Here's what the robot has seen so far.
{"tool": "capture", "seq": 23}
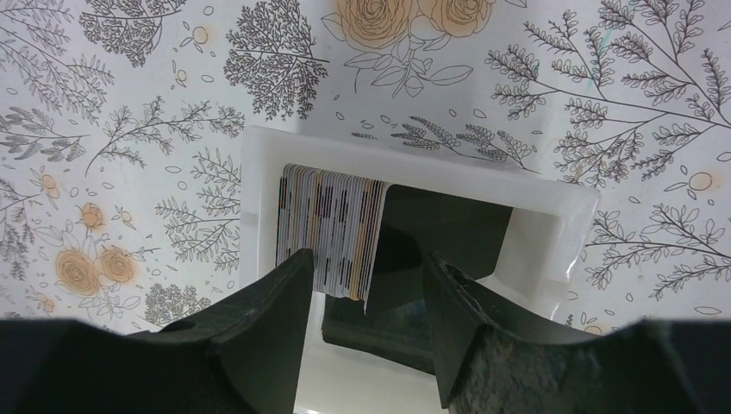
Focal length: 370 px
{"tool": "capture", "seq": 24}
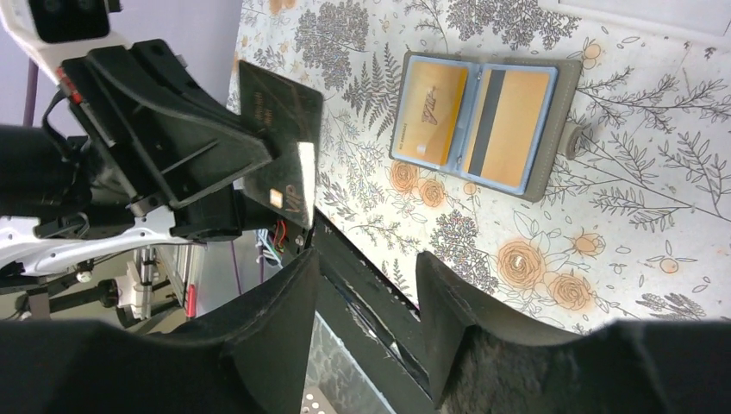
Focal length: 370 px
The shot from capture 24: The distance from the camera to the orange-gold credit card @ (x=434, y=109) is 33.5 cm.
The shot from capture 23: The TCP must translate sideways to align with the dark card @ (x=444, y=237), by 3.3 cm to the right.
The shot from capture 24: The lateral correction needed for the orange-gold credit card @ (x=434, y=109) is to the right.
